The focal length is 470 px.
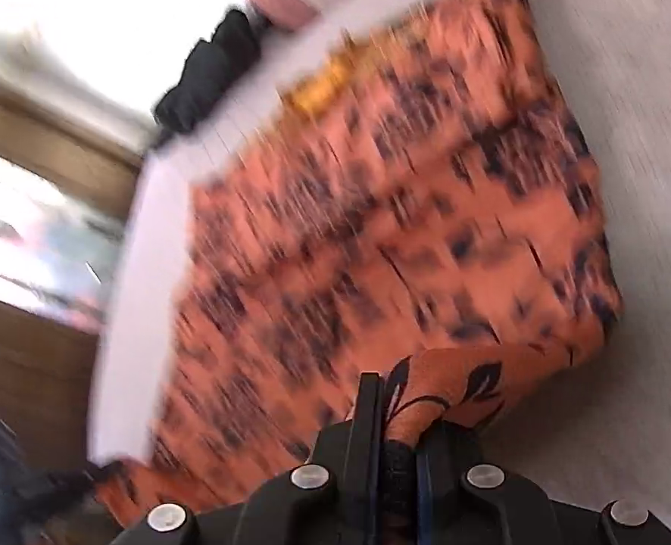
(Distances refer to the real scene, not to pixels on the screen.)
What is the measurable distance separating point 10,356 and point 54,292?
0.228 metres

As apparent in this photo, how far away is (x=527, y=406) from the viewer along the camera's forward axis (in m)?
0.196

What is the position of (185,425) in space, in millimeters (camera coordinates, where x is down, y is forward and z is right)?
(152, 430, -152)

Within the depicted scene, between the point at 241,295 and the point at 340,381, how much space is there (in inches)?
6.46

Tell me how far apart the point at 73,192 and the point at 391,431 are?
143.8cm

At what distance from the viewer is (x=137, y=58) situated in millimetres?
1144

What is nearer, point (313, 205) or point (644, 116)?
point (644, 116)

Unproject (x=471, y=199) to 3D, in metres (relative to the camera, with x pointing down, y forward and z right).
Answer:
(-0.043, 0.262, 0.079)

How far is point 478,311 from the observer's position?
229 mm

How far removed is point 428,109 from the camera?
0.306m

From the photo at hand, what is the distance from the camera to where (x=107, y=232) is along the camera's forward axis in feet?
4.270

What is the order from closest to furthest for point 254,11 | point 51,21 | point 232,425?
point 232,425 → point 254,11 → point 51,21

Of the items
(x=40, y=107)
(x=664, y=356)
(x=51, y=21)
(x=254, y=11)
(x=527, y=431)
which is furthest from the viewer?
(x=40, y=107)

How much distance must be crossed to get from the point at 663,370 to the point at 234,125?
2.185 ft

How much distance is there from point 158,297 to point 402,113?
0.474m

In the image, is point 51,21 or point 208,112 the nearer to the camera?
point 208,112

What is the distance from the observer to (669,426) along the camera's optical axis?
0.143 metres

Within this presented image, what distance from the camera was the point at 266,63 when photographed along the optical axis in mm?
707

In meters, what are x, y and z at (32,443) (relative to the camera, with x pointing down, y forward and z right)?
(0.449, 0.977, -0.810)

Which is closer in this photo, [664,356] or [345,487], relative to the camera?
[345,487]

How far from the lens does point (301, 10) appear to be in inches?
26.04

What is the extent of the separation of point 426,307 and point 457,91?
0.486 feet

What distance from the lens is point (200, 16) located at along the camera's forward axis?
101.5 centimetres
